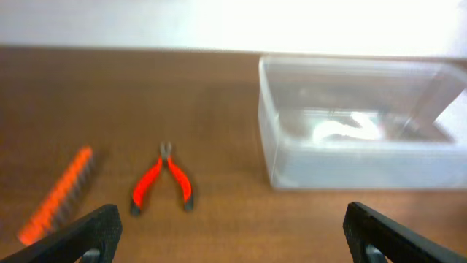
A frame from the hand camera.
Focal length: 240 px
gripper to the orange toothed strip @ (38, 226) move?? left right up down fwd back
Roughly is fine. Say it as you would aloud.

nineteen centimetres left, then eleven centimetres down, then nine centimetres forward

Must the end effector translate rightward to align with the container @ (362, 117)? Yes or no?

yes

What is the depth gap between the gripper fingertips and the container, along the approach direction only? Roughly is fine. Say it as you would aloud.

thirty-two centimetres

